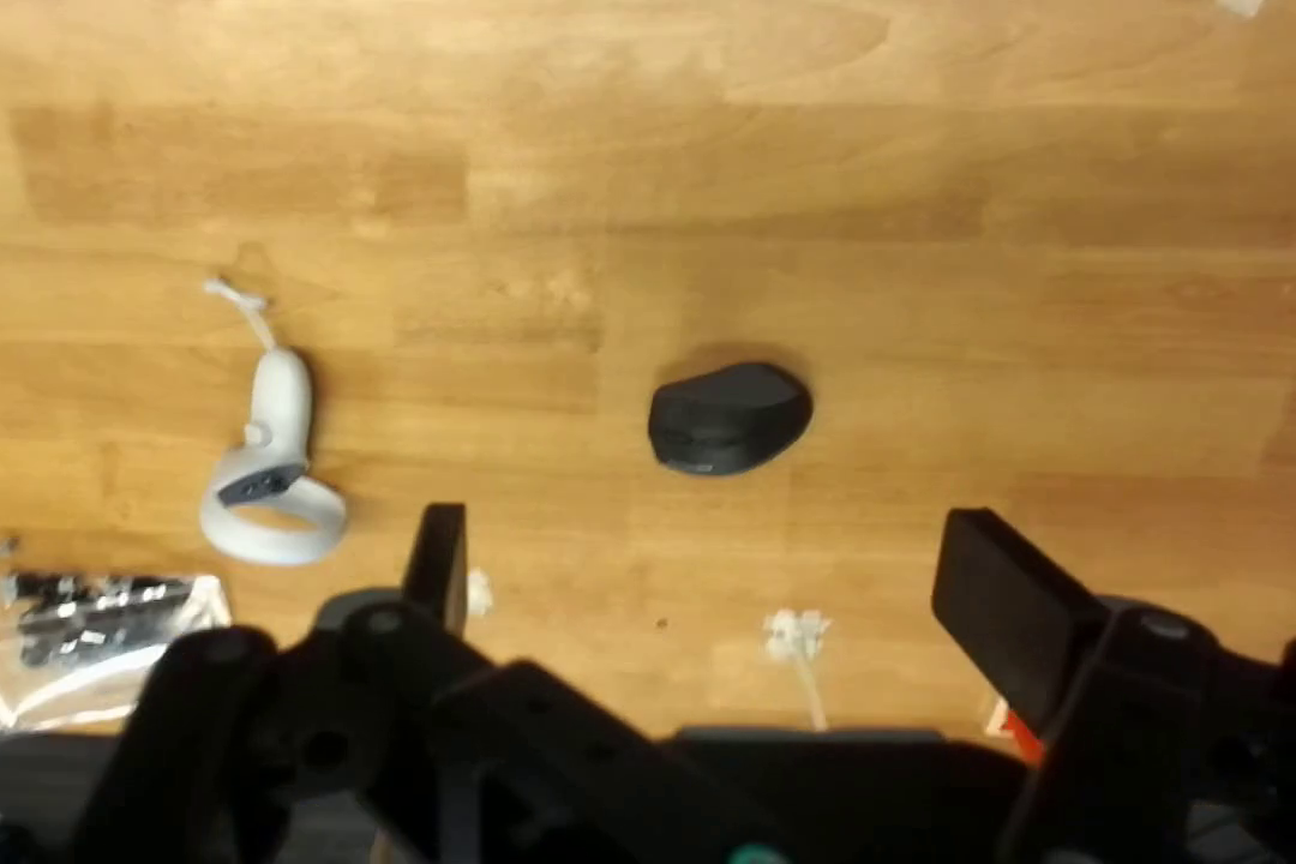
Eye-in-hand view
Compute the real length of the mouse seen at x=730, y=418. About 4.2 inches.
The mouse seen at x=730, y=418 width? About 2.6 inches.
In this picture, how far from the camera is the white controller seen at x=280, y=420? About 22.8 inches.
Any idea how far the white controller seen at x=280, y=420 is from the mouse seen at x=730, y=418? About 11.4 inches.
